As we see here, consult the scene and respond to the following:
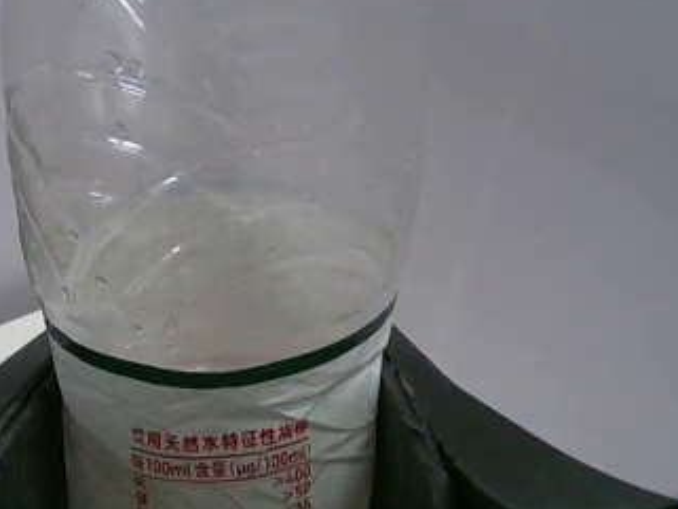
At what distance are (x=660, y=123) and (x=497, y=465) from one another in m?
0.530

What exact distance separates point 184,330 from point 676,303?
1.829 ft

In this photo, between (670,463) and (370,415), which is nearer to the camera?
(370,415)

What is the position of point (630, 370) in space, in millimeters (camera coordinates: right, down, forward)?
(214, 86, 633)

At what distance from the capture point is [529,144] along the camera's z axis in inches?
24.94

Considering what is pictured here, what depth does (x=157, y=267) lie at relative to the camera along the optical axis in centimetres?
9.9

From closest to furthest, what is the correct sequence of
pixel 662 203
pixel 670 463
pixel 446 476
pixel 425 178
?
pixel 446 476
pixel 662 203
pixel 670 463
pixel 425 178

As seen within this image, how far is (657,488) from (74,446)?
2.047 feet

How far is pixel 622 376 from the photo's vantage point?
2.098ft

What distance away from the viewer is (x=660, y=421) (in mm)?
629

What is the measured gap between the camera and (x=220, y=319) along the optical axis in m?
0.096

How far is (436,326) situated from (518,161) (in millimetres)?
178

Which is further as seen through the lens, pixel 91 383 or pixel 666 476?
pixel 666 476

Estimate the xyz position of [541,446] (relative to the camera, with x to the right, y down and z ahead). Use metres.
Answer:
(0.021, 0.020, 0.090)

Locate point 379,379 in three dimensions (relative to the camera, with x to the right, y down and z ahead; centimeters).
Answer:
(0.5, 1.7, 11.1)

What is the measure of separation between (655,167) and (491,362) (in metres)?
0.226

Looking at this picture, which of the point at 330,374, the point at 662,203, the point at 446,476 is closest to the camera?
the point at 446,476

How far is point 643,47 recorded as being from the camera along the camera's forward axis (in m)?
0.556

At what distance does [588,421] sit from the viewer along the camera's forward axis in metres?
0.671

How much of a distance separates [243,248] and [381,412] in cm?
2.9

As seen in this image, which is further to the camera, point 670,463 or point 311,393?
point 670,463

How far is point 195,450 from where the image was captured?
0.096 metres

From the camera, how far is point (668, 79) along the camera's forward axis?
55.1 centimetres
